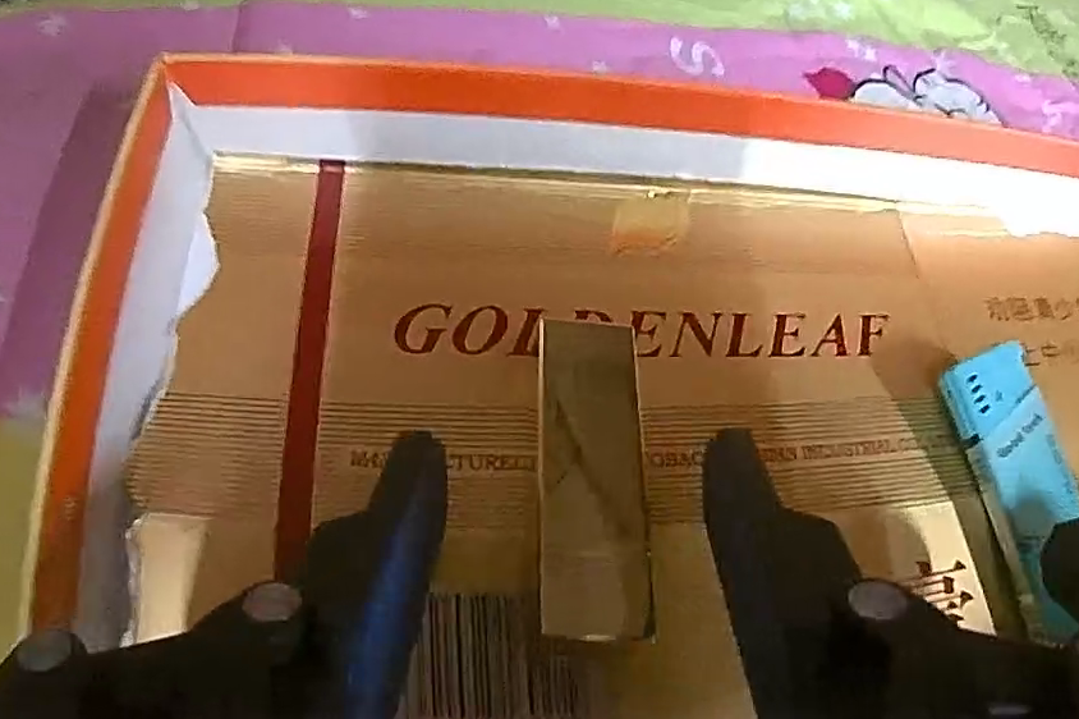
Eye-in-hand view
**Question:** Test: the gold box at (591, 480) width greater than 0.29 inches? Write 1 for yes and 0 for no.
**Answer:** 1

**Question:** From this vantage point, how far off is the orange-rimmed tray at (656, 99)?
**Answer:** Around 169 millimeters

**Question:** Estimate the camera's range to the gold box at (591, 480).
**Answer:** Around 125 millimeters

